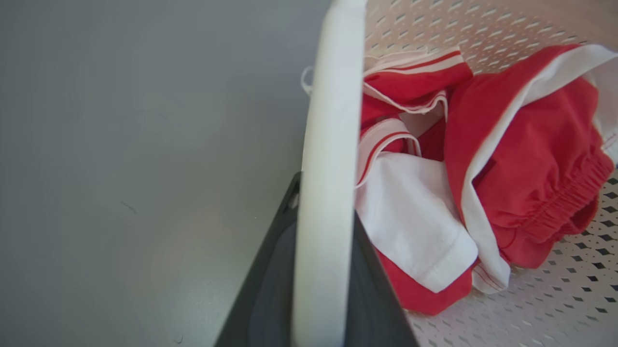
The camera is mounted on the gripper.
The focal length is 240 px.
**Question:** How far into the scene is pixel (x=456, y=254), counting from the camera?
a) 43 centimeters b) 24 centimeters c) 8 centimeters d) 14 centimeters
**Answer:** d) 14 centimeters

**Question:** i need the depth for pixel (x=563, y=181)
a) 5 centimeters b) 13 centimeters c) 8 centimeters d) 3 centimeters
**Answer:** b) 13 centimeters

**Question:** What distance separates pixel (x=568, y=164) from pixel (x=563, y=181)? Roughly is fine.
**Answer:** 1 centimeter

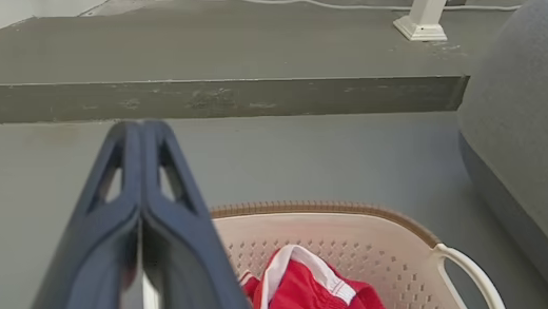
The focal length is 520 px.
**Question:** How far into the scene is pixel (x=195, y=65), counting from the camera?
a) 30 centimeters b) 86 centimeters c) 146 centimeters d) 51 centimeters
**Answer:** b) 86 centimeters

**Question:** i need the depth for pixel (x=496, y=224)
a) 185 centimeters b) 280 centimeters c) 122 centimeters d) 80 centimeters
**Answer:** d) 80 centimeters

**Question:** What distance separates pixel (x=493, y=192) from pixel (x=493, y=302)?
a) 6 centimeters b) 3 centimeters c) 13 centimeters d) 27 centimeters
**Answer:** d) 27 centimeters

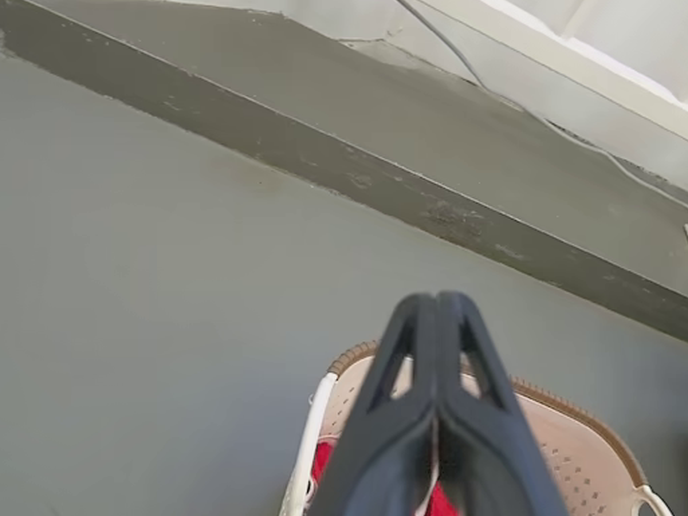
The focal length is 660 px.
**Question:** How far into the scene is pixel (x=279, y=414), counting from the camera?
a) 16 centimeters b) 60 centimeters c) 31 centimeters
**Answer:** b) 60 centimeters

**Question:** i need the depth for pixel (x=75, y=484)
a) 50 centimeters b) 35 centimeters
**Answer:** a) 50 centimeters

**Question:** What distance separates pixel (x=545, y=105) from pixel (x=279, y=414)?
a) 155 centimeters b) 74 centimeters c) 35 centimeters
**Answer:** b) 74 centimeters

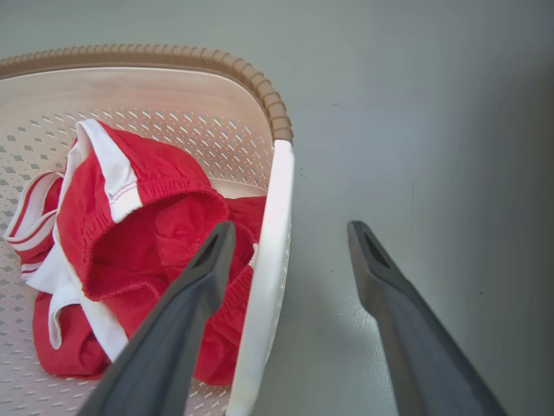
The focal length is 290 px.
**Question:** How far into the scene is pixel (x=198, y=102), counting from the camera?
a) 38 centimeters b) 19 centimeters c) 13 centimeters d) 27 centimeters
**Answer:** b) 19 centimeters

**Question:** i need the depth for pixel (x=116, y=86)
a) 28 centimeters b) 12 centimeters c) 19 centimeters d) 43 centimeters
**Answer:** c) 19 centimeters

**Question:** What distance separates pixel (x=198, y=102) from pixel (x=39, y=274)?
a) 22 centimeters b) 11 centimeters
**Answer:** a) 22 centimeters

